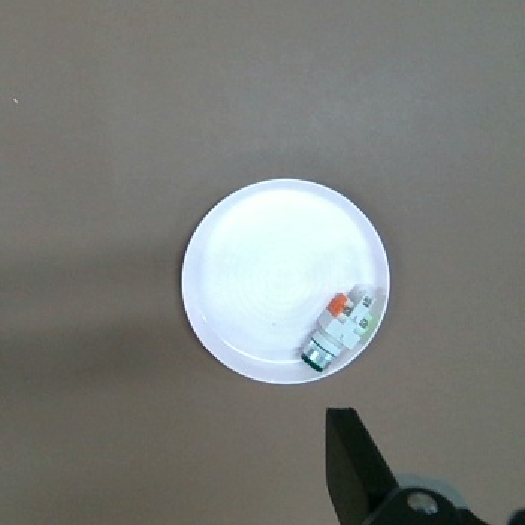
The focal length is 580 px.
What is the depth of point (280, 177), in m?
0.53
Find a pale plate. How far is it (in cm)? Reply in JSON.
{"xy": [281, 246], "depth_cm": 52.8}
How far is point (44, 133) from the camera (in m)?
0.54
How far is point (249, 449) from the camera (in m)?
0.54
